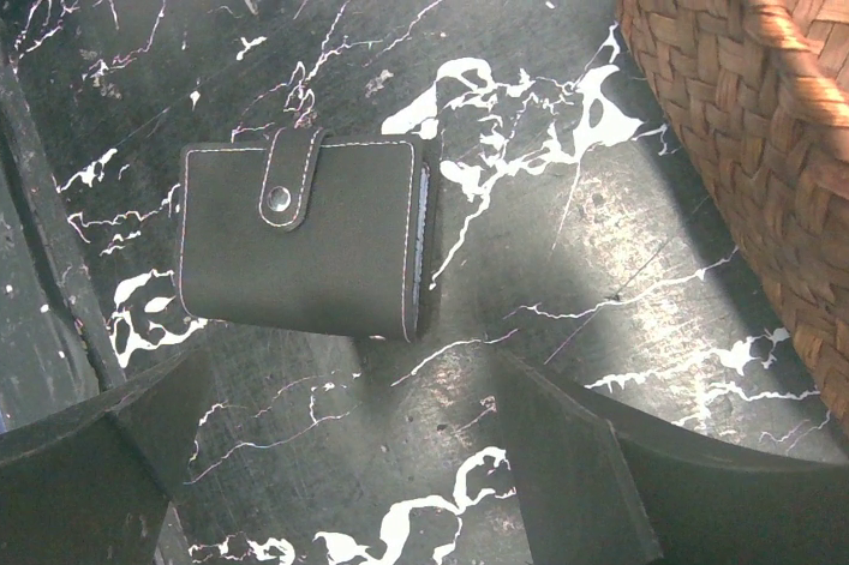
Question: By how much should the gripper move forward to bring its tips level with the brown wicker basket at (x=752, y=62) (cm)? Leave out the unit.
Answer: 2.5

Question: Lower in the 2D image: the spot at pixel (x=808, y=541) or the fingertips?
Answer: the spot at pixel (x=808, y=541)

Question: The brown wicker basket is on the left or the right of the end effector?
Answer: right

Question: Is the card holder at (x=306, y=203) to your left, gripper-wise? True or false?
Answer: true

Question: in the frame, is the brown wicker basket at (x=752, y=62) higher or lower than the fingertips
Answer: higher

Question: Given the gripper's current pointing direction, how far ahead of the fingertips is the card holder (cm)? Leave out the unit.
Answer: 7.3

